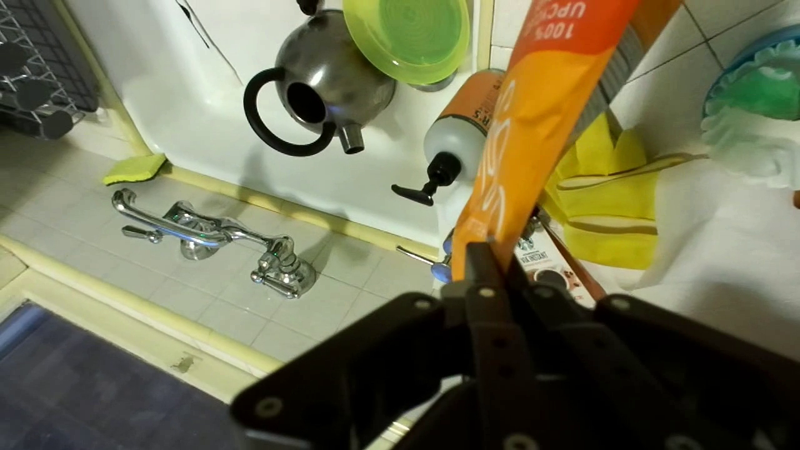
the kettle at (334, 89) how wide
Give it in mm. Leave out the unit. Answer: 199
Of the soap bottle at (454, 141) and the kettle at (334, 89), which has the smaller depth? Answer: soap bottle
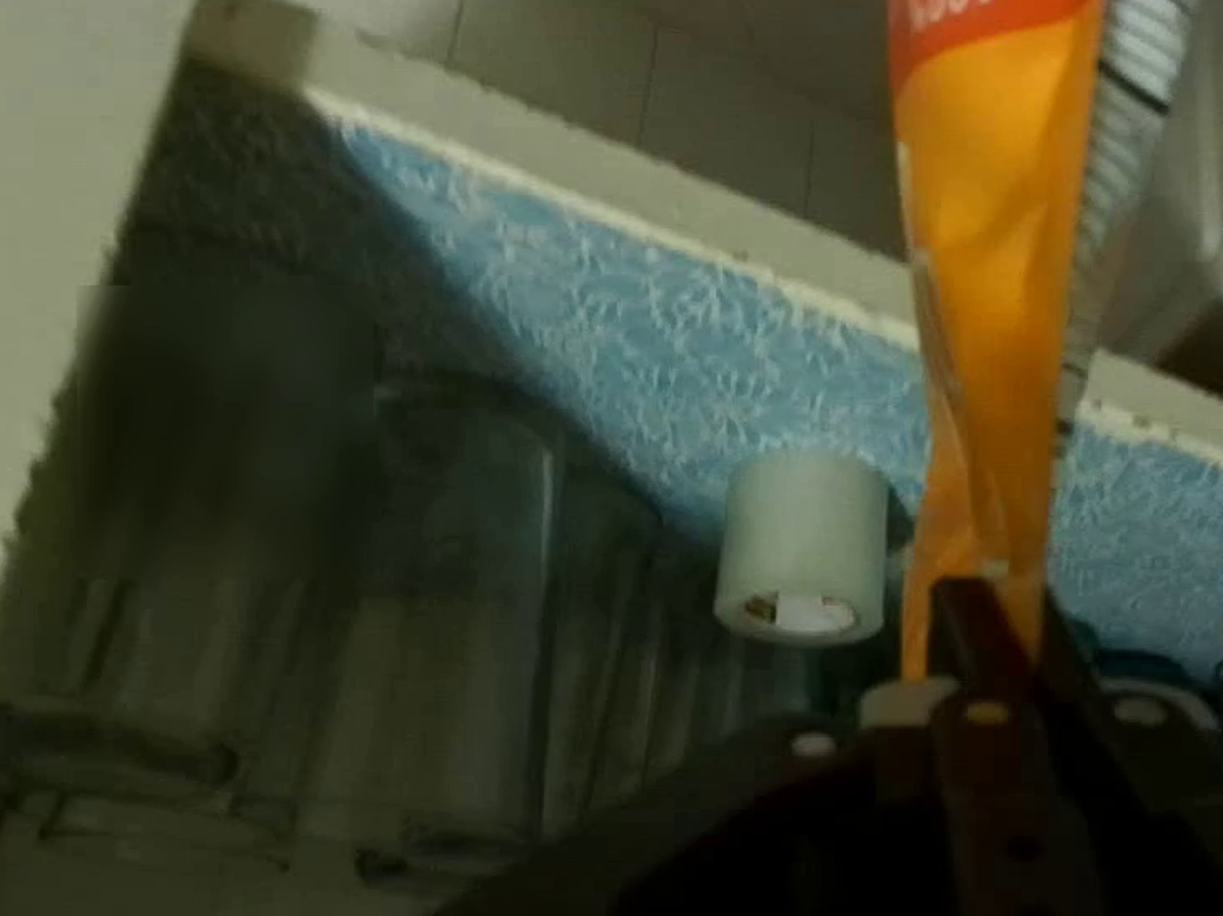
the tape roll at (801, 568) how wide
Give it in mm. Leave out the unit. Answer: 55
